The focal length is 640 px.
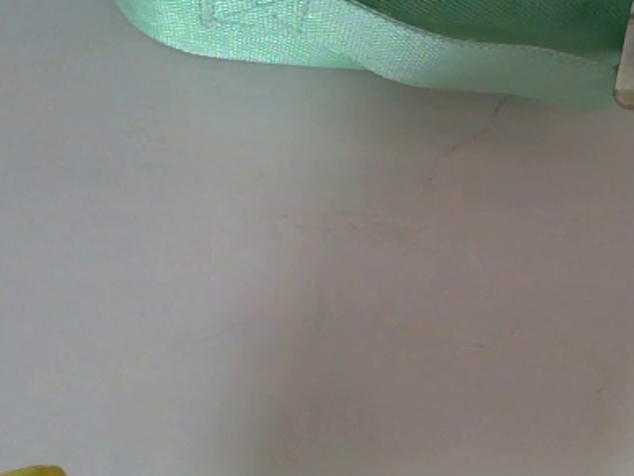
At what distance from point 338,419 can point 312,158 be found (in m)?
0.091

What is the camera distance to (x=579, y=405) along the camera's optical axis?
0.750 ft

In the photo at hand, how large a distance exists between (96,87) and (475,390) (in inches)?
6.53

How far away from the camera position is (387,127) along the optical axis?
23.4 cm

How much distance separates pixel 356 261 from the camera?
22.5cm

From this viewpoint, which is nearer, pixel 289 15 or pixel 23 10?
pixel 289 15

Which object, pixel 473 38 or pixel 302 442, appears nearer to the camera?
pixel 473 38

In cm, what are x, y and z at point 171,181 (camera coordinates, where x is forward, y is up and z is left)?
(22.1, 1.9, 4.8)

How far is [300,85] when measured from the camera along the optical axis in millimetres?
232

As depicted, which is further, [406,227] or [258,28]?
[406,227]

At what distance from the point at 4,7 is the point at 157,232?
3.49 inches

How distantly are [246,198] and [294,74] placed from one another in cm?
4.8

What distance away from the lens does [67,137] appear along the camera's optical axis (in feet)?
0.717

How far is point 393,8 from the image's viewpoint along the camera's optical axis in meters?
0.181

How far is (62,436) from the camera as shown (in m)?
0.204

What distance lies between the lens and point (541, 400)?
0.227 metres

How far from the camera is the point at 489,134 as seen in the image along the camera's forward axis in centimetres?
24.0

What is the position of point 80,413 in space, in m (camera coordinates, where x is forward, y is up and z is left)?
(0.206, -0.055, 0.073)

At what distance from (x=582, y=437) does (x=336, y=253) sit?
0.115 m

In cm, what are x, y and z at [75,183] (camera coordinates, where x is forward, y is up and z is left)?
(21.7, 1.7, 7.7)

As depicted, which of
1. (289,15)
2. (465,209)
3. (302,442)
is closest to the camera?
(289,15)

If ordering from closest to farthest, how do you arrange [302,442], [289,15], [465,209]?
[289,15], [302,442], [465,209]

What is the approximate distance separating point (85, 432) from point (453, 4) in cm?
17.0
